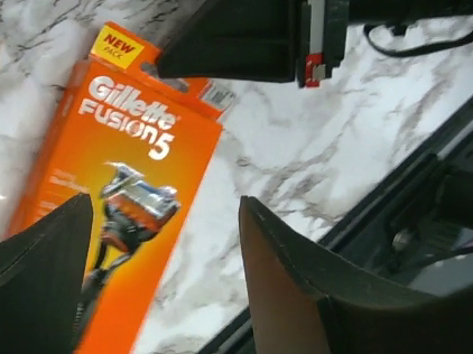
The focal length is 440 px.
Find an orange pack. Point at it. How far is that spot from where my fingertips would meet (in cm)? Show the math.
Where the fingertips would meet: at (164, 205), depth ≈ 14.9 cm
Orange pack: at (131, 138), depth ≈ 25.9 cm
Forward = object depth - fingertip depth = 25.9 - 14.9 = 11.0 cm
Right of the fingertips ≈ -2.4 cm
Down from the fingertips ≈ -2.6 cm
Straight-line distance = √(forward² + right² + down²) = √(11.0² + (-2.4)² + (-2.6)²) = 11.6 cm
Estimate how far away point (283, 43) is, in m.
0.236
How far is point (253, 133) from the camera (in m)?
0.343
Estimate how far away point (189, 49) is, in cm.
25.2
